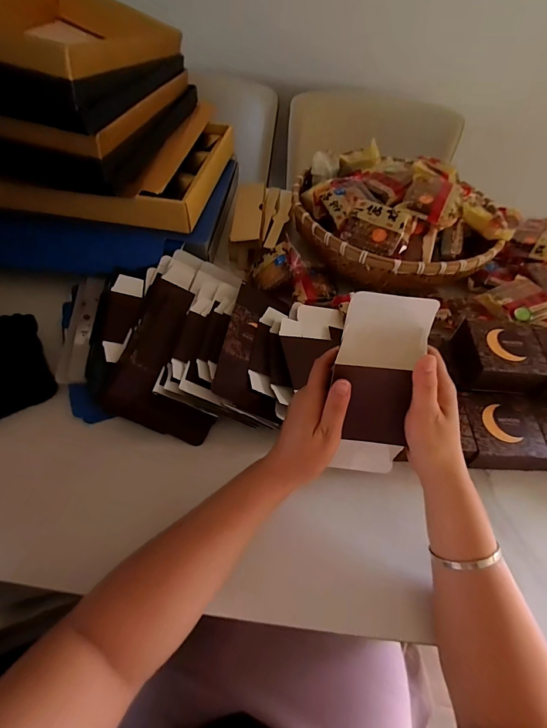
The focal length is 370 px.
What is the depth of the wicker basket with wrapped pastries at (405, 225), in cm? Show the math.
Opposite edges: (293, 216), (518, 217)
True size ≈ 38.0 cm
Size in the image = √((518 - 293)² + (217 - 216)²) = 225 px
Distance from the camera = focal length × true size / size in the image = 370 × 38.0 / 225 = 62.5 cm
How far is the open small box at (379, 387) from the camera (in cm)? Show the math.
Opposite edges: (377, 293), (337, 457)
True size ≈ 17.2 cm
Size in the image = √((377 - 337)² + (457 - 293)²) = 169 px
Distance from the camera = focal length × true size / size in the image = 370 × 17.2 / 169 = 37.7 cm
